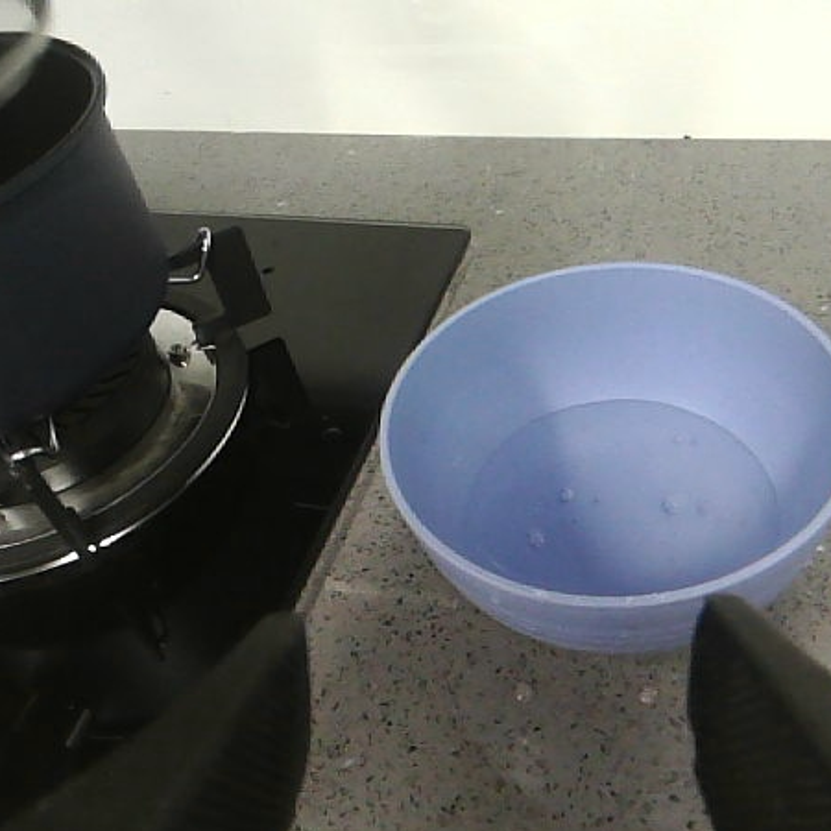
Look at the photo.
Question: Along the gripper's pointing direction, would the bowl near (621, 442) lie beyond a 20 in advance? Answer yes or no.
Answer: No

Question: For alignment with the bowl, what lateral step should the arm take? Use inches. Roughly is fine.
Answer: 2 in right

